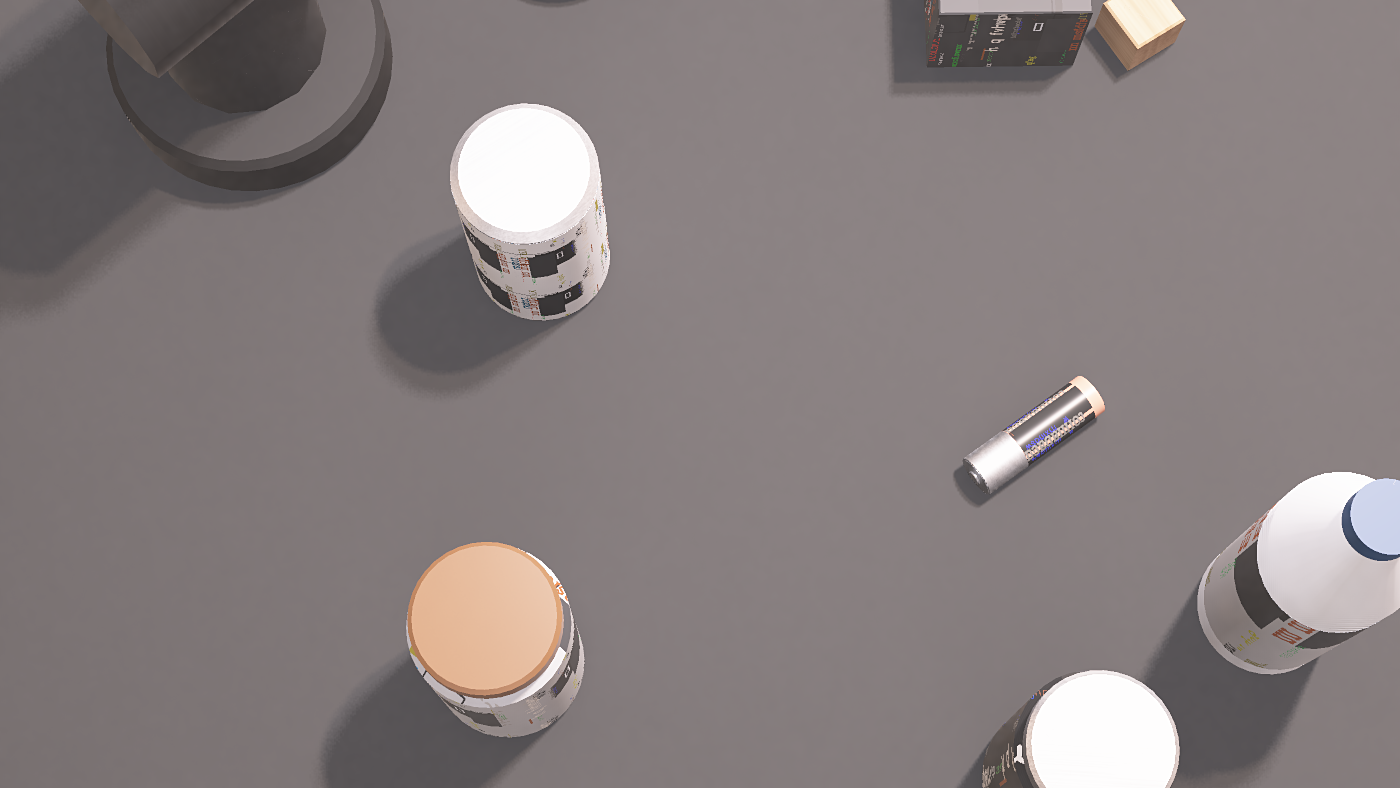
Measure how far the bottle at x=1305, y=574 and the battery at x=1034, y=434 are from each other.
184 millimeters
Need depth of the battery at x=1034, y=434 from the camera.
1063 millimeters
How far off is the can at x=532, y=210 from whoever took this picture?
986 millimeters
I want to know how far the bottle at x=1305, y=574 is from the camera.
910 millimeters
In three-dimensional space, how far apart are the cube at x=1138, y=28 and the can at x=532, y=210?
329 millimeters
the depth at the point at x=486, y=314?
1101 millimeters
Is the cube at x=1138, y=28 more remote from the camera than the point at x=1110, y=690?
Yes
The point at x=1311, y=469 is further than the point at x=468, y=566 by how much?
145 millimeters
